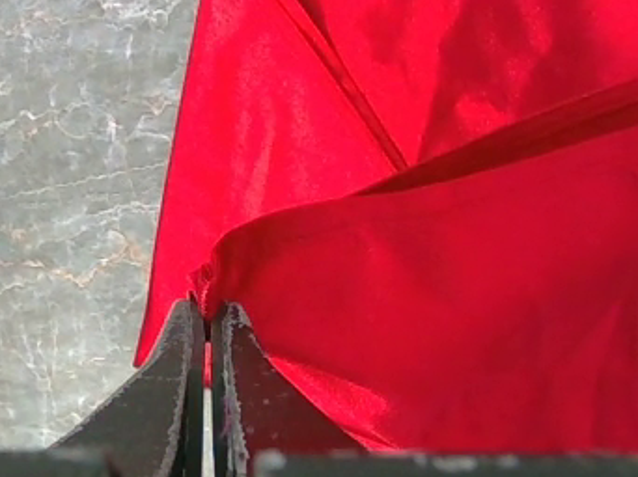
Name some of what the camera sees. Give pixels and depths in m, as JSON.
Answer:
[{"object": "cloth", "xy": [504, 47], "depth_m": 0.285}]

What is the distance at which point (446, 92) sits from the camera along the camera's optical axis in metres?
0.293

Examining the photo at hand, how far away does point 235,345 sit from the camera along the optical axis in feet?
0.383

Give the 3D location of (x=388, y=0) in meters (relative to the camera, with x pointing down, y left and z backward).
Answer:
(-0.097, -0.028, -0.302)

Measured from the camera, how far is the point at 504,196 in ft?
0.788

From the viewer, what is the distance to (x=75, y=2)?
1.220 ft

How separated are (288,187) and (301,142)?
20 millimetres

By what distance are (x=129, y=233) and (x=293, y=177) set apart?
0.094 m

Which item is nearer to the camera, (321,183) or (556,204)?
(556,204)

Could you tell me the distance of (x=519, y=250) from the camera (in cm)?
23.9

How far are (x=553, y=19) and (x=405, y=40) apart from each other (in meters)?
0.055

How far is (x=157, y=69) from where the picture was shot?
350 mm

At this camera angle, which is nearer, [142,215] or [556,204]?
[556,204]

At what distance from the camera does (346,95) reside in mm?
308

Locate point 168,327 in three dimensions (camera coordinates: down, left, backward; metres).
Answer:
(0.016, 0.027, -0.127)

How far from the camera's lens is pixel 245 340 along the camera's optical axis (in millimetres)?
119

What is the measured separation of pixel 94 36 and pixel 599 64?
0.240 metres

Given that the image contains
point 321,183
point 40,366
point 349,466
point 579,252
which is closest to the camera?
point 349,466
